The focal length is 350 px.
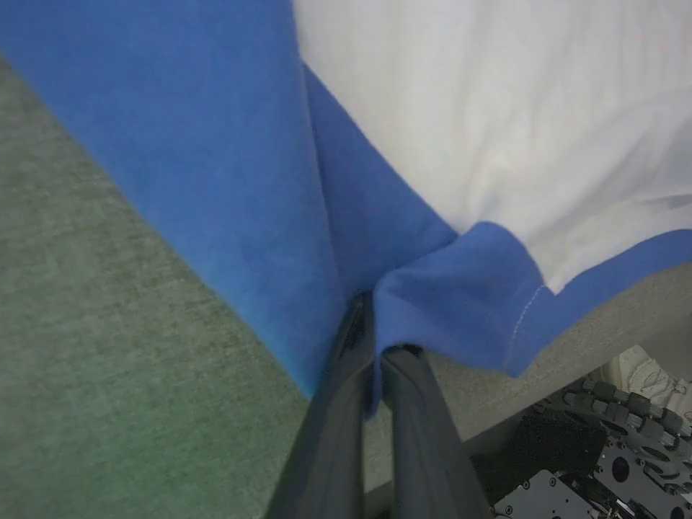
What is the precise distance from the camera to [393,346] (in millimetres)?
85

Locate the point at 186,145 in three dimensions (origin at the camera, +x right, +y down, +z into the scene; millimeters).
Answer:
(-37, -27, 89)

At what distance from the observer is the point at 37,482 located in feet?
0.284

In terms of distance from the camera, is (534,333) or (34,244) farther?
(534,333)

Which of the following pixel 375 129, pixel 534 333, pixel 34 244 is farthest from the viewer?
pixel 534 333

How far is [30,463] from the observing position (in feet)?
0.283

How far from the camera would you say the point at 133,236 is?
3.57 inches

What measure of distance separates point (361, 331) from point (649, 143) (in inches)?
5.37

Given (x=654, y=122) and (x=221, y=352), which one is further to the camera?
(x=654, y=122)

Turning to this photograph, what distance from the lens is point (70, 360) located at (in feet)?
0.289

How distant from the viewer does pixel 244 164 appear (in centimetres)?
9.0

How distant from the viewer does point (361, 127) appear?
10.7 cm

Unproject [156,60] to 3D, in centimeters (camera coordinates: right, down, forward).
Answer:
(-4.1, -4.3, 8.3)

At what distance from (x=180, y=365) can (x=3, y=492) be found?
0.155 ft

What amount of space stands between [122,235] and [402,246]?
0.074 m

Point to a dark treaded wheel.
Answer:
(626, 425)

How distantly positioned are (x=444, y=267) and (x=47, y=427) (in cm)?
11.0

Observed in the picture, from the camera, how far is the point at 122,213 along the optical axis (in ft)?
0.296
